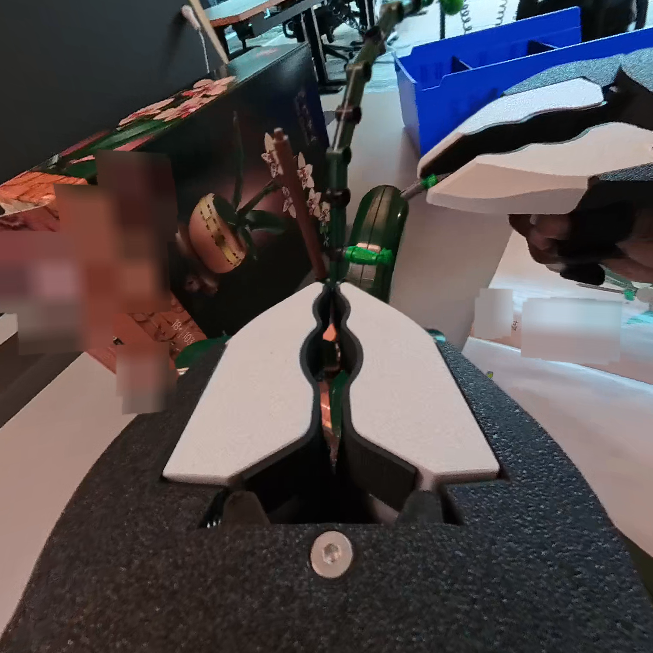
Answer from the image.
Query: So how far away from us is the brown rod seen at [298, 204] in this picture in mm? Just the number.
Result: 141
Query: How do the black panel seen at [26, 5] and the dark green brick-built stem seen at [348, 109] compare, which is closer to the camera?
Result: dark green brick-built stem
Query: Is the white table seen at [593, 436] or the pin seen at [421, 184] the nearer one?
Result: pin
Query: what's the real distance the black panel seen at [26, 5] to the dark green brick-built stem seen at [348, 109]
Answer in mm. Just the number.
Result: 289
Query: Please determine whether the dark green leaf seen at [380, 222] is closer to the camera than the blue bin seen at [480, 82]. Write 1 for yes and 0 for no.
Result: 1
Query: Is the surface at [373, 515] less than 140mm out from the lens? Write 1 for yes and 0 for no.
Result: 0
